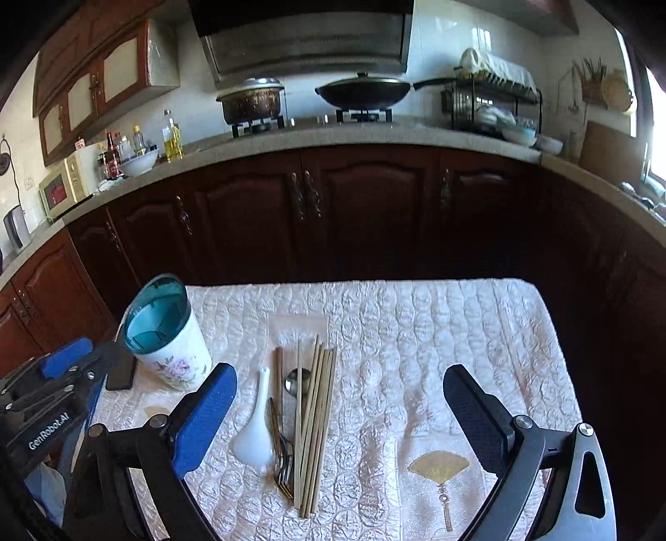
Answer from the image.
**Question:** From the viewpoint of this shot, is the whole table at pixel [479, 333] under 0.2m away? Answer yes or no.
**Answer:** No.

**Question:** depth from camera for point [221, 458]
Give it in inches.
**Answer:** 9.4in.

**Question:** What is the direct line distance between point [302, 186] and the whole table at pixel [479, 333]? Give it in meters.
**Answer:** 0.588m.

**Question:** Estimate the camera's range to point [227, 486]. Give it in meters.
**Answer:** 0.215m.

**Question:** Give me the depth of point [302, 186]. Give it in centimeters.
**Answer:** 68.0cm.

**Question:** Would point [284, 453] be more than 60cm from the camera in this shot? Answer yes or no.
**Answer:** No.

